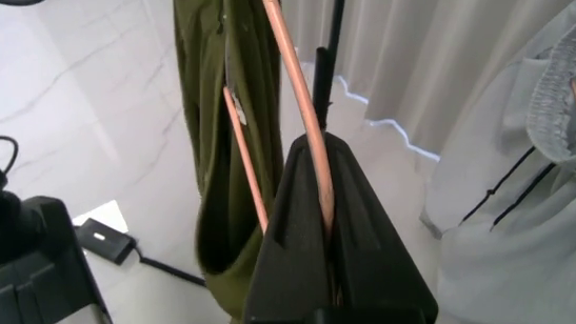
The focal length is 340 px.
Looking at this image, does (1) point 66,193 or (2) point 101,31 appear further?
(2) point 101,31

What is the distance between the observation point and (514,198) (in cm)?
44.7

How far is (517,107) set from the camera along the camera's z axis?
519 mm

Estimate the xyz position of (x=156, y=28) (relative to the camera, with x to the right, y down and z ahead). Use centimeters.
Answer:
(-84.9, -86.0, 214.8)

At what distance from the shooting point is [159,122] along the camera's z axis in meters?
1.62

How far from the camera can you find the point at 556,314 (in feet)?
1.09

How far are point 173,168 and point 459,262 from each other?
119.6 cm

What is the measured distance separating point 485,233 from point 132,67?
6.301ft

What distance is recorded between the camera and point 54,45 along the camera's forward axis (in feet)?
6.52

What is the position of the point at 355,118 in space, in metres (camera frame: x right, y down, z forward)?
(0.331, -0.218, 1.673)

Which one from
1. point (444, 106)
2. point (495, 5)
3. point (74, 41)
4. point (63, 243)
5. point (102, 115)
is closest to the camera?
point (63, 243)

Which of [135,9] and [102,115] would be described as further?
[135,9]

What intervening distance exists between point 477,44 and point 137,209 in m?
1.37

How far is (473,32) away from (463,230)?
82.1 cm

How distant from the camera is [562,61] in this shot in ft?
1.31

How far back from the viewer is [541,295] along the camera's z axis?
0.35 m

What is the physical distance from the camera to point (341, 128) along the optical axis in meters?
1.62

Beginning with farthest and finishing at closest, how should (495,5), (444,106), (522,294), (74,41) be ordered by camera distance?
(74,41) > (444,106) > (495,5) > (522,294)

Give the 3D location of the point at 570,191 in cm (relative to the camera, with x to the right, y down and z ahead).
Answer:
(29.2, 3.1, 34.7)

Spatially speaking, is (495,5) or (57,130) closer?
(495,5)

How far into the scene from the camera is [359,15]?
4.631 feet

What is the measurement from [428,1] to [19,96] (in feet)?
6.38

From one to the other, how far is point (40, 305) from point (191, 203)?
909 mm
